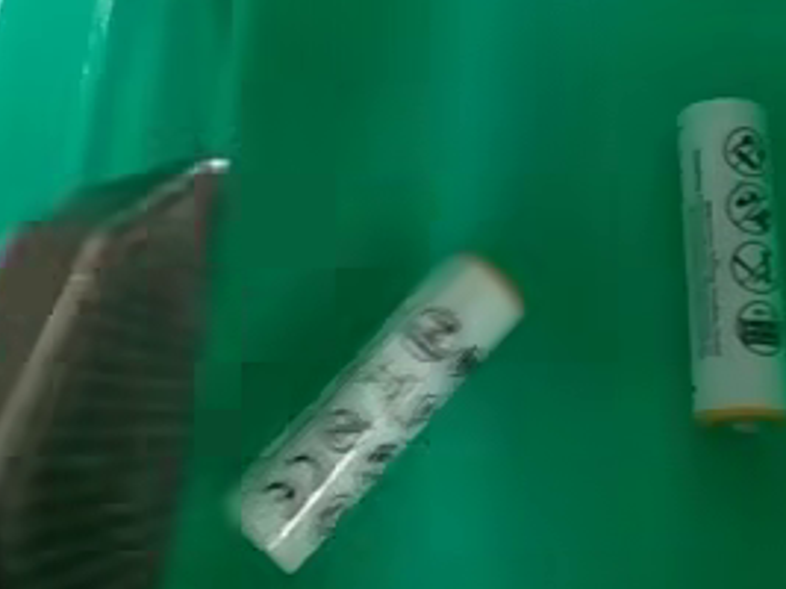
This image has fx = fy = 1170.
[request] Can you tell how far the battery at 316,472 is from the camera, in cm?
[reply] The battery at 316,472 sits 17.0 centimetres from the camera.
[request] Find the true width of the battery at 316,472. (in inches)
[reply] A gripper closing on the battery at 316,472 needs an opening of about 0.6 inches.
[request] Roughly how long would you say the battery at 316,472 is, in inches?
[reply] The length of the battery at 316,472 is about 2.2 inches.
